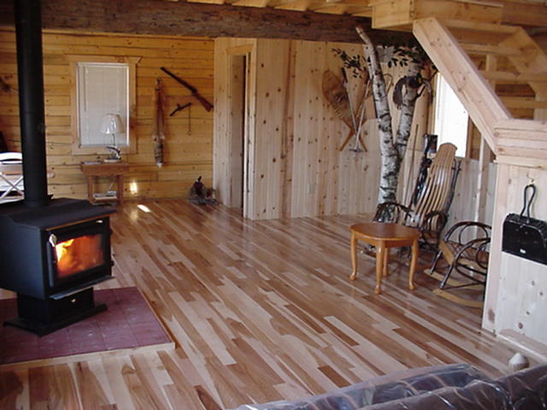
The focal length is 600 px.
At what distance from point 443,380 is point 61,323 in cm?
272

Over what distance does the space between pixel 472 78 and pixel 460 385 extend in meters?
2.60

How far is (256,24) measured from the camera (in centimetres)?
559

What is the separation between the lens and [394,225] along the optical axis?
5.23 meters

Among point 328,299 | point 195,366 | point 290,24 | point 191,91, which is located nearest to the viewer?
point 195,366

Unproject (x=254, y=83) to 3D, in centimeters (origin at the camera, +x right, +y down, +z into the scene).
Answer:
(-23, -148, 736)

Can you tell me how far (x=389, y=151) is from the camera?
5988 mm

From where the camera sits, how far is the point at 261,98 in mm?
7398

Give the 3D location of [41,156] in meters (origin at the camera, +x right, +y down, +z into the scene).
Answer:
(-1.50, -0.31, 3.89)

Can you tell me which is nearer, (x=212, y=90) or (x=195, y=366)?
(x=195, y=366)

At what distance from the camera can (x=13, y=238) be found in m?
3.66

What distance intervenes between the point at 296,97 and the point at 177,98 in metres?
1.98

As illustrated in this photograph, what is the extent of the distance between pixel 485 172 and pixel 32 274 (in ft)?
12.4

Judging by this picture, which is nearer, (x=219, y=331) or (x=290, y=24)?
(x=219, y=331)

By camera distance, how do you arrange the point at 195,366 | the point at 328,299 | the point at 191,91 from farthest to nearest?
the point at 191,91
the point at 328,299
the point at 195,366

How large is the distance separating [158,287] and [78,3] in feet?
7.85

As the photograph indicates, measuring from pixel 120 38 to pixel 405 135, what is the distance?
4338mm

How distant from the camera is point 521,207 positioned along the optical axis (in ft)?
12.6

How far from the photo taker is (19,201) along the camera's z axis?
3984 millimetres

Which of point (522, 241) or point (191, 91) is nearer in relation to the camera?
point (522, 241)

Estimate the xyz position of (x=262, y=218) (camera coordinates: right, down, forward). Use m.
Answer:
(-0.14, 0.17, 7.64)

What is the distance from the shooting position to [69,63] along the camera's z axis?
7.98 m

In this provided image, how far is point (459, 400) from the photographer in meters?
1.66
